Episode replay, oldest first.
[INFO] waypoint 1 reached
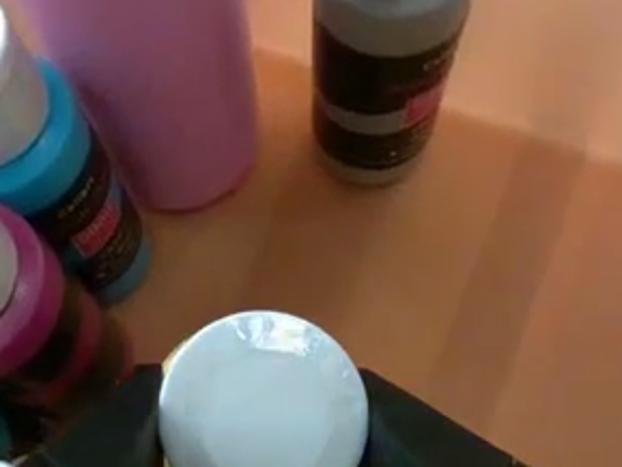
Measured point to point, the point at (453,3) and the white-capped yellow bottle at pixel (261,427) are 96mm apart.
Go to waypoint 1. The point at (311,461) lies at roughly 86mm from the camera.
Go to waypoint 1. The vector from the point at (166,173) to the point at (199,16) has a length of 54mm.
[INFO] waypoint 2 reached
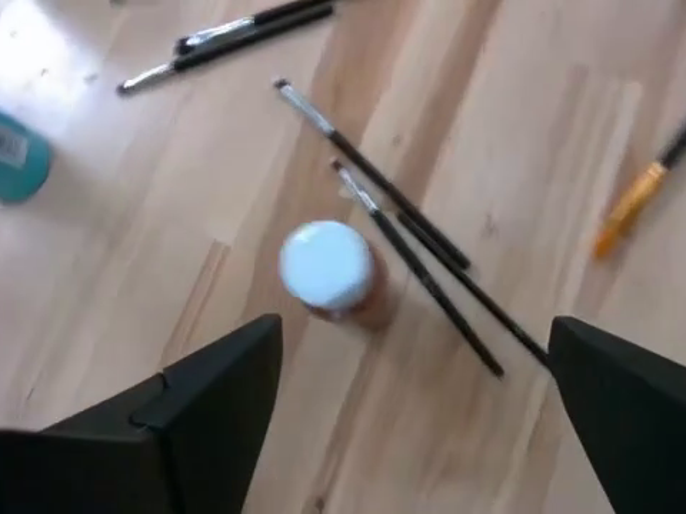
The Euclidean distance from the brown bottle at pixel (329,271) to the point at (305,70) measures 177mm.
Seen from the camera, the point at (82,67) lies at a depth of 299mm.
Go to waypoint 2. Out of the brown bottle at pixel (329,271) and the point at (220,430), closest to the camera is the point at (220,430).
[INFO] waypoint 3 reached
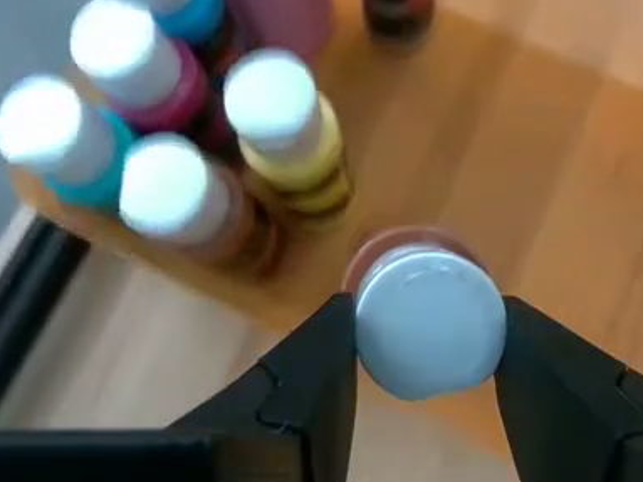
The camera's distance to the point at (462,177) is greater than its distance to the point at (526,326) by 159mm.
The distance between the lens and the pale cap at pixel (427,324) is 94mm.
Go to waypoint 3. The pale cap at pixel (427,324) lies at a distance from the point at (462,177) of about 165mm.
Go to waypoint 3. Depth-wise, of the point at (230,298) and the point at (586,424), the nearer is the point at (586,424).
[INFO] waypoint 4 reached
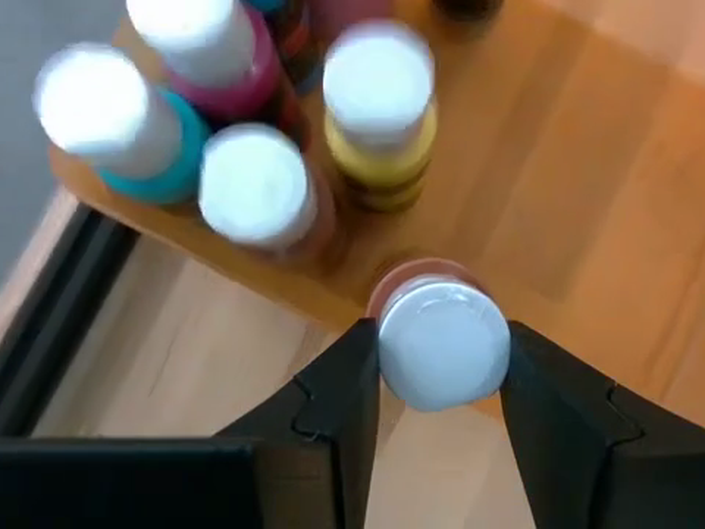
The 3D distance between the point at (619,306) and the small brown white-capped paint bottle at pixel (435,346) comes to 145mm.
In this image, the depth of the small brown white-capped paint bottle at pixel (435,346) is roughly 94mm.
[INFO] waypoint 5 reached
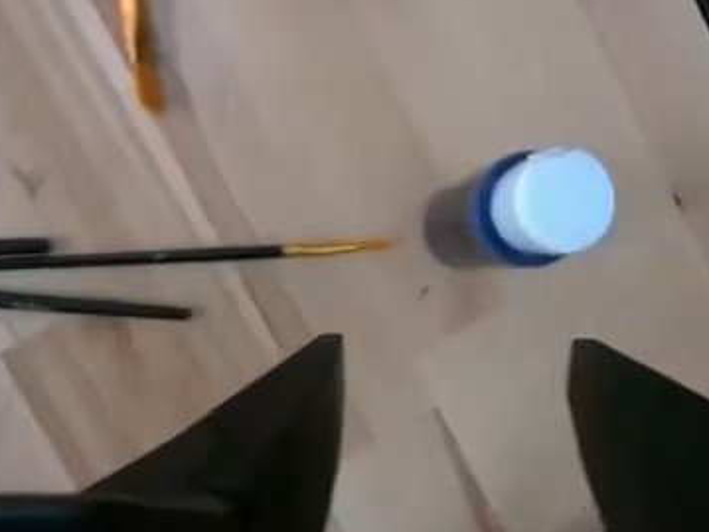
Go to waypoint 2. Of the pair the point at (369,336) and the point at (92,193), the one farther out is the point at (92,193).
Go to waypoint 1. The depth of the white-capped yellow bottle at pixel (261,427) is 87mm.
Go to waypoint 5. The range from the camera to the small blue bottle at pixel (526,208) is 154mm.
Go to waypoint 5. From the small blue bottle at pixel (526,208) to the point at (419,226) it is 98mm.
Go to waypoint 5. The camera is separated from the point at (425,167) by 252mm.
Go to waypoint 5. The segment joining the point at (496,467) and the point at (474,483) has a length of 11mm.
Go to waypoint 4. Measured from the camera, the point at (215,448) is 36mm away.
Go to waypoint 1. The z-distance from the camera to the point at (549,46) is 225mm.
